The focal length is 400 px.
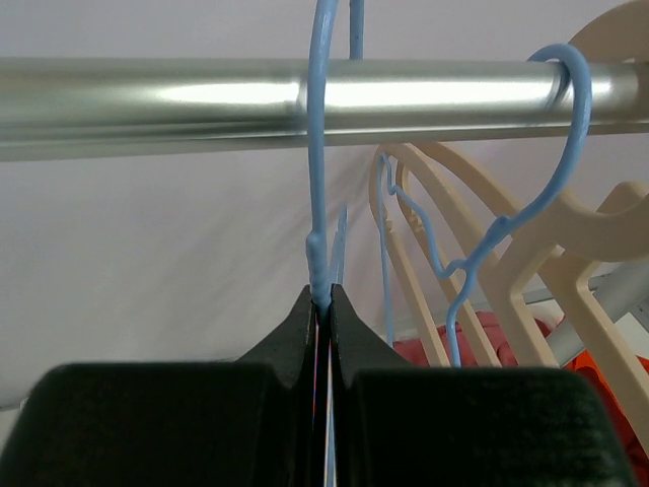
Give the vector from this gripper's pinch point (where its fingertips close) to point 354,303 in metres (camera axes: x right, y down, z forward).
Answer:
(0.042, 0.068, 0.448)

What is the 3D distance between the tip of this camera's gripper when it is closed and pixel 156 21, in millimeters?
222

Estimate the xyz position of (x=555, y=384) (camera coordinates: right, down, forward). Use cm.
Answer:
(1.9, 1.2, 3.3)

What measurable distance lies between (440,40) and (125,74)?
310 millimetres

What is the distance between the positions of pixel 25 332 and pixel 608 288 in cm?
54.3

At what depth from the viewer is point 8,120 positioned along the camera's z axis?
2.73 inches

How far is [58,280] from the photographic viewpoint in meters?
0.390

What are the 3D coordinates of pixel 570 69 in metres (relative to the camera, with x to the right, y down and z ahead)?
(0.061, -0.045, 0.099)

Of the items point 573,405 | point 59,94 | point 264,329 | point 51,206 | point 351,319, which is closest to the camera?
point 573,405

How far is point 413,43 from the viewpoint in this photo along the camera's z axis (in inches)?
12.42

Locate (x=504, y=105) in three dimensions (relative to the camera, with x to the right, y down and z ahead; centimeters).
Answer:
(4.3, -3.4, 9.6)

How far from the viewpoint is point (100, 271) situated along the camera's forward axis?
39.9 cm

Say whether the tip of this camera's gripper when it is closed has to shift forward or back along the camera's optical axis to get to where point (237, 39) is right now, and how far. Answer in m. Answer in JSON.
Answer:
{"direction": "forward", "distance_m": 0.126}

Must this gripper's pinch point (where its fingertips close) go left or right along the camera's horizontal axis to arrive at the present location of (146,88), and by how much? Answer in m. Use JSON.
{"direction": "left", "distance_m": 0.033}

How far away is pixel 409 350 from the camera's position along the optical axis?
0.597 metres

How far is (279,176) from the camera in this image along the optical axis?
37.5 centimetres

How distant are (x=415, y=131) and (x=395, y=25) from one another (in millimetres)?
251

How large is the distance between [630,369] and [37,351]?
0.561 metres

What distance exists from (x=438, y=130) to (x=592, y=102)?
0.043 meters

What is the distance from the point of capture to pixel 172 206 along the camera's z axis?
0.365 metres

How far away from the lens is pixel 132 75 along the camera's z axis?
0.074 metres

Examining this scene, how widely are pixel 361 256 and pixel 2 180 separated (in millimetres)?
365

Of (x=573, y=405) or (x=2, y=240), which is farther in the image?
(x=2, y=240)

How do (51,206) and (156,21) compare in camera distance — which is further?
(51,206)

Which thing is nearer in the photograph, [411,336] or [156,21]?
[156,21]

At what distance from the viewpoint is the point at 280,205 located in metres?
0.404

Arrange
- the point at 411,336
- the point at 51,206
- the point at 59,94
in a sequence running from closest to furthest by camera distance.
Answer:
the point at 59,94 < the point at 51,206 < the point at 411,336
